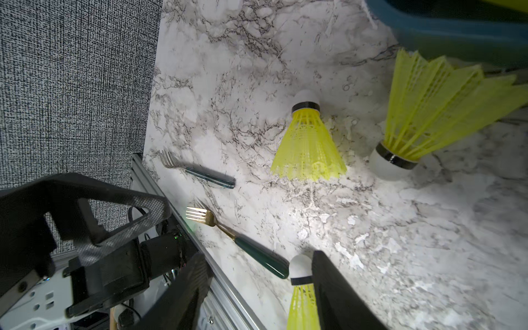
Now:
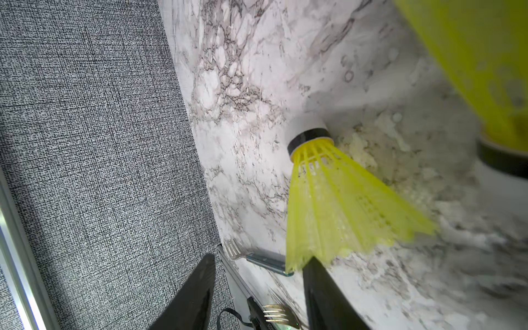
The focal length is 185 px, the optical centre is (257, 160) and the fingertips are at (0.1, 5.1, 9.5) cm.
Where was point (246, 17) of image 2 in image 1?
out of view
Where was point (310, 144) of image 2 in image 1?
[309, 110]
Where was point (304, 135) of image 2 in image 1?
[308, 103]
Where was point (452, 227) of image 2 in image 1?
[345, 178]
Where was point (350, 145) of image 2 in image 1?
[324, 124]
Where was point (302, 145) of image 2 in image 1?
[304, 108]
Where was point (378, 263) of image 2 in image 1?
[302, 188]
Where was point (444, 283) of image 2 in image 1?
[328, 200]
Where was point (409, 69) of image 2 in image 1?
[371, 104]
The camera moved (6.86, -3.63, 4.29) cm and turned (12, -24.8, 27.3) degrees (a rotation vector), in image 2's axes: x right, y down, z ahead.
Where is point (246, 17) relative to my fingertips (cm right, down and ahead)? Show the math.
Match in image 1: out of view, so can't triangulate
Depth ≈ 16.2 cm
Right of the camera ≈ -0.9 cm
Down from the camera ≈ -11.7 cm
From the fingertips = (right, down, depth) − fingertips = (-0.9, -11.7, 16.2) − (0.1, 5.1, 9.5) = (-1.0, -16.8, 6.7) cm
If I closed now, would that point be between the fingertips? no
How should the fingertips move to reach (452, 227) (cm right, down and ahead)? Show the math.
Match in image 1: (345, 178)
Lens distortion: small
Corrected for the turn = (345, 178) rotated by (-12, 24.8, -27.3) degrees = (489, 146)
Shift in y = 146 − 227 = -81 px
Pixels from centre = 146 − 160 = -14 px
Depth = (focal length × move down − pixels from centre × move ahead) / shift = (185 × (-3.63) − (-14) × 4.29) / (-81) = (-671.55 − (-60.06)) / (-81) = -611.49 / (-81) = 7.5 cm
Right of the camera = (x − centre x) × depth / focal length = (452 − 257) × 7.5 / 185 = 7.9 cm
Down from the camera = (y − centre y) × depth / focal length = (227 − 160) × 7.5 / 185 = 2.7 cm
From the fingertips = (right, down, depth) − fingertips = (7.9, 2.7, 7.5) − (0.1, 5.1, 9.5) = (7.8, -2.4, -2.0) cm
If I closed now, would that point be between the fingertips? no
